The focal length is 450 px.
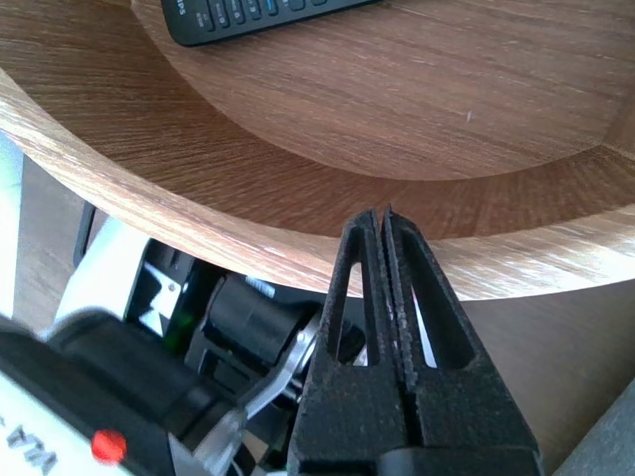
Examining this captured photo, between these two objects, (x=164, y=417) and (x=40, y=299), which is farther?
(x=40, y=299)

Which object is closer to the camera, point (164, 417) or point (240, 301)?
point (164, 417)

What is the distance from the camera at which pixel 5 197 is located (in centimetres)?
103.4

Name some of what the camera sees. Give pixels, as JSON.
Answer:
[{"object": "open drawer", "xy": [92, 145]}]

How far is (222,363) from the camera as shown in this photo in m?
0.631

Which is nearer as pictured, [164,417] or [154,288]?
[164,417]

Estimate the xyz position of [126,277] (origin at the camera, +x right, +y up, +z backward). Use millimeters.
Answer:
(-273, -57, -653)

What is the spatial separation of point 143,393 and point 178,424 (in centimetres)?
3.9

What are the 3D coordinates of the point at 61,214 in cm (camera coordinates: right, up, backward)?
(-56.6, 5.2, -101.2)

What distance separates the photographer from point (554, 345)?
0.682 m

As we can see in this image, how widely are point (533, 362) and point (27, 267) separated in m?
1.106

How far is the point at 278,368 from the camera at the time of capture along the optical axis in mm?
572

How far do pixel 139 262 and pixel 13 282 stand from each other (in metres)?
0.730

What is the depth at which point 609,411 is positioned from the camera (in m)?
0.564

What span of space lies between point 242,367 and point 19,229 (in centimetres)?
76.9

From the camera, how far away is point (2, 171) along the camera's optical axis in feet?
3.264

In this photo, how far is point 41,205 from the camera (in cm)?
102.9

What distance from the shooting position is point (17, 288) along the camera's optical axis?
1.117m
